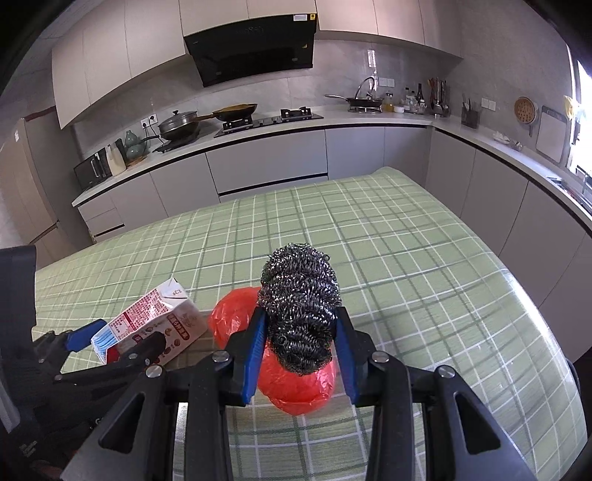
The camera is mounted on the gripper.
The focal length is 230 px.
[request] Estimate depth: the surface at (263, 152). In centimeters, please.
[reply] Estimated at 127.0cm.
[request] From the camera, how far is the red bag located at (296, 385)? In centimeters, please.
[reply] 12.2cm.
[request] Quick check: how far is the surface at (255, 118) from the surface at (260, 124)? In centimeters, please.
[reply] ~36.1cm
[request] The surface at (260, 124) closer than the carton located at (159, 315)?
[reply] No.
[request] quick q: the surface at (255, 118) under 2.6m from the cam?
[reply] Yes.
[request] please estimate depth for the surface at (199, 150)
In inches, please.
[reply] 47.6in.
